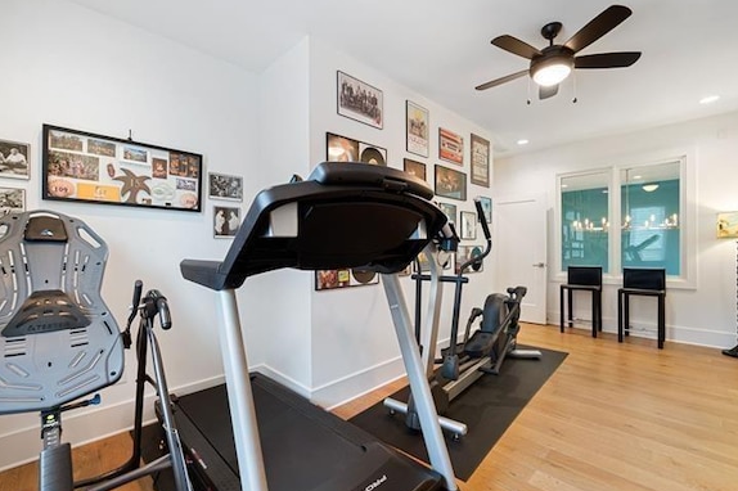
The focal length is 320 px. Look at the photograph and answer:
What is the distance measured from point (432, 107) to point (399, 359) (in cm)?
273

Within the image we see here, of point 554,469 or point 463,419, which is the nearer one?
point 554,469

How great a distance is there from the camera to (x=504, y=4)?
2.13 metres

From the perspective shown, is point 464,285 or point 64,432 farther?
point 464,285

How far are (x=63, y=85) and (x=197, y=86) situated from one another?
2.72 ft

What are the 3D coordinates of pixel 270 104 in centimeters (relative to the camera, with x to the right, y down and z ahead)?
(-87, -125, 288)

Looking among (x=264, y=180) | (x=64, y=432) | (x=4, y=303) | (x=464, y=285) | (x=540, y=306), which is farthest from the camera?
(x=540, y=306)

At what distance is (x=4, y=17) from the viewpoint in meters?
1.93

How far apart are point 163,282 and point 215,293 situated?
1843 mm

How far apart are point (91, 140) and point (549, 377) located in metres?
4.08

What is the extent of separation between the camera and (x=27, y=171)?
1.97 metres

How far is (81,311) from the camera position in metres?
1.61

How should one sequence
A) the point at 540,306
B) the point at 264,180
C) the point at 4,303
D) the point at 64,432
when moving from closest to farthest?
the point at 4,303
the point at 64,432
the point at 264,180
the point at 540,306

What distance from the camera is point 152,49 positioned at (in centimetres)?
244

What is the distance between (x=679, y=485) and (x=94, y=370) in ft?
9.31

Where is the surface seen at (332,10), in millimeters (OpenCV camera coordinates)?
(-247, -1612, 2217)

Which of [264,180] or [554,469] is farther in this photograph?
[264,180]

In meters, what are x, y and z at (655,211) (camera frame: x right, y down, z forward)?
(3.92, -0.47, 4.26)

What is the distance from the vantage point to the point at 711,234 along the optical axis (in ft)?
12.4

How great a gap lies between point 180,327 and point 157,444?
797 mm

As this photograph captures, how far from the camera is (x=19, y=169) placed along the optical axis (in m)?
1.95

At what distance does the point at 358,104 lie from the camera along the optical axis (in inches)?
110

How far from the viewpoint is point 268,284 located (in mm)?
2922
